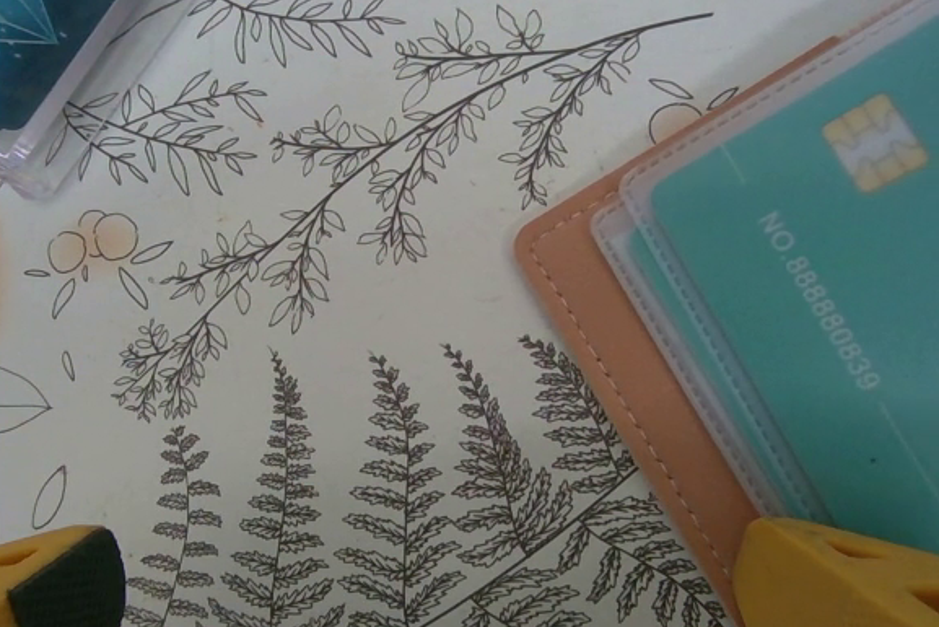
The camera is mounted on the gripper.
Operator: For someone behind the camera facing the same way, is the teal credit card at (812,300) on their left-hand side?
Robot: no
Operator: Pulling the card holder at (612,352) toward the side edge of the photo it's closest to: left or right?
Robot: right
